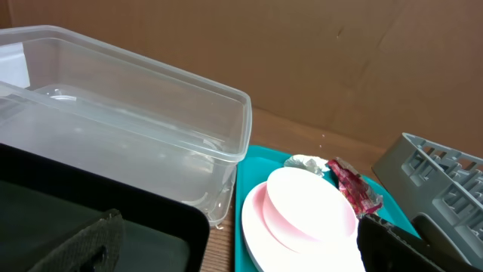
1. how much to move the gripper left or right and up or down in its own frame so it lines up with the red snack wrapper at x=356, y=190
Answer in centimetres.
right 18.8 cm, then down 18.3 cm
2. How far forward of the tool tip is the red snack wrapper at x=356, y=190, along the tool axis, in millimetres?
252 mm
